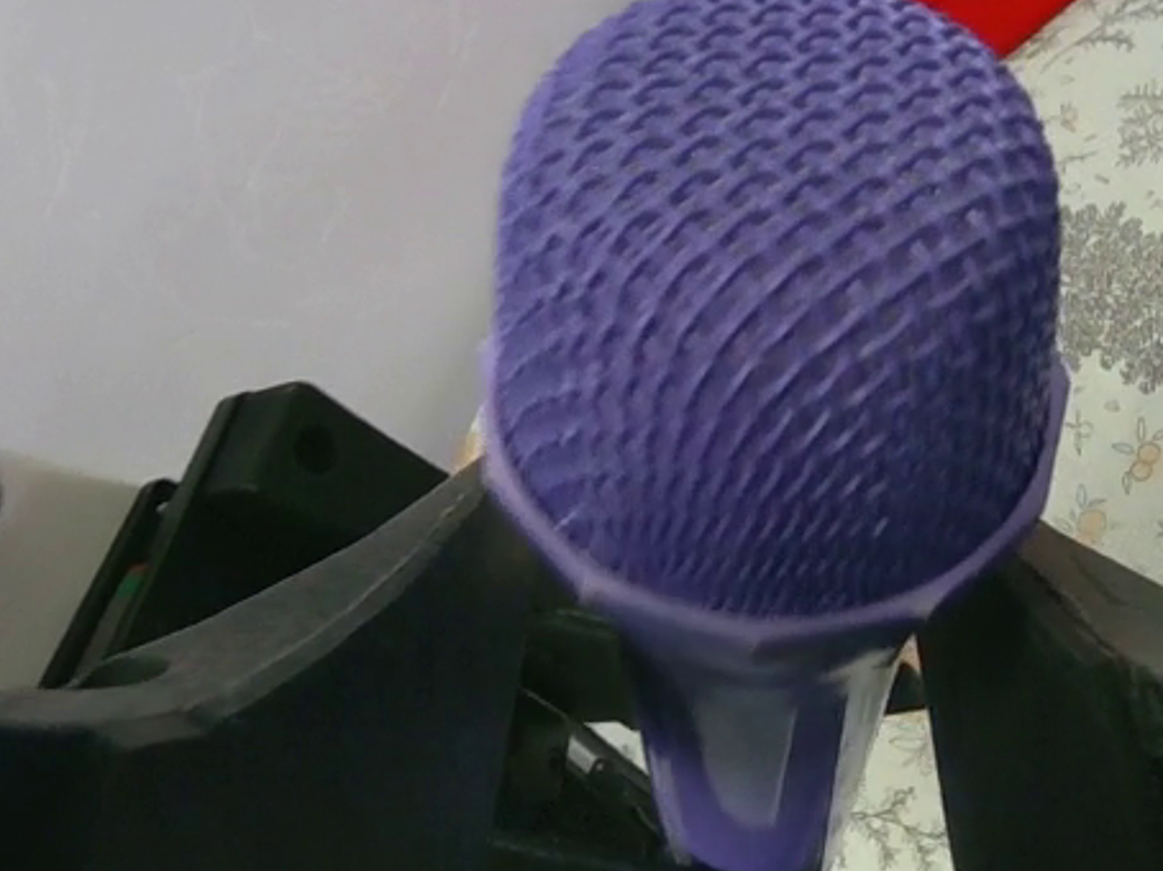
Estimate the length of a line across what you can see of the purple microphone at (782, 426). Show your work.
Actual size ≈ 4.7 cm
Endpoints: (485, 415), (1056, 437)
Size in pixels = √((1056 - 485)² + (437 - 415)²) = 571 px
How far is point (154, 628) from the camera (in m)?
0.161
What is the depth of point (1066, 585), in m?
0.093
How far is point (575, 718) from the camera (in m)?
0.215
